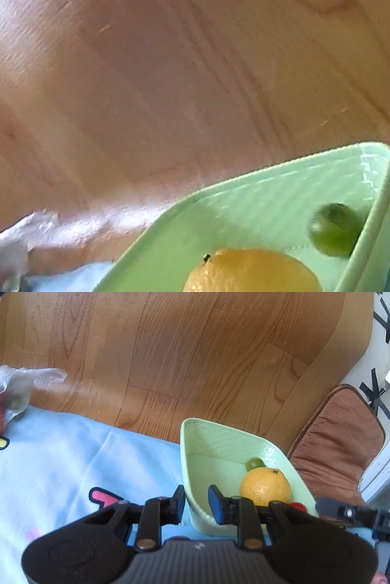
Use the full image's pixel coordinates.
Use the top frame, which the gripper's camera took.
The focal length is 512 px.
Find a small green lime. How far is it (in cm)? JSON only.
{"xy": [334, 229], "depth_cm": 25.9}
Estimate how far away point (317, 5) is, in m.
0.262
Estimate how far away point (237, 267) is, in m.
0.214
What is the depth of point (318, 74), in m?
0.295
